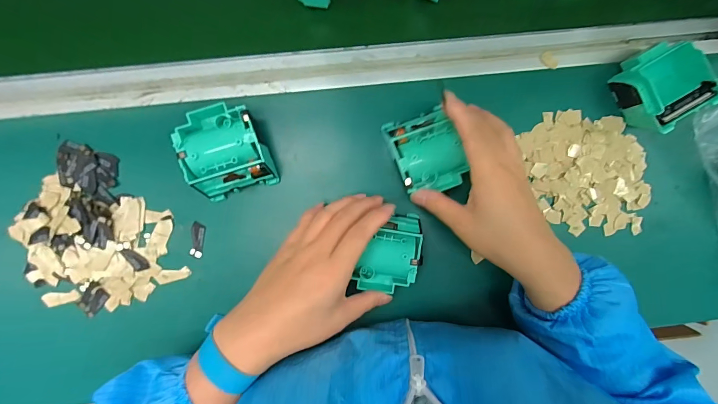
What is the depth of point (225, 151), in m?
0.326
